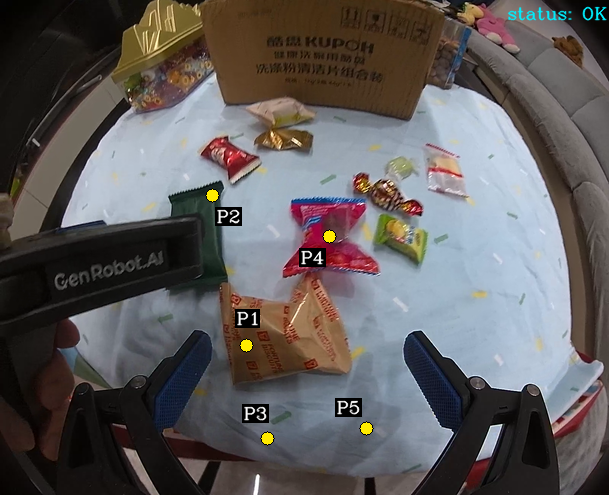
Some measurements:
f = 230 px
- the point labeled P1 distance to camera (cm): 12.4
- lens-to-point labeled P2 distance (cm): 18.4
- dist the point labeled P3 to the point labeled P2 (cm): 19.5
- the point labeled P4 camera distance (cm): 14.2
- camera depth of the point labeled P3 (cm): 12.8
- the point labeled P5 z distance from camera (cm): 12.9
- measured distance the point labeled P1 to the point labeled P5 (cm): 10.1
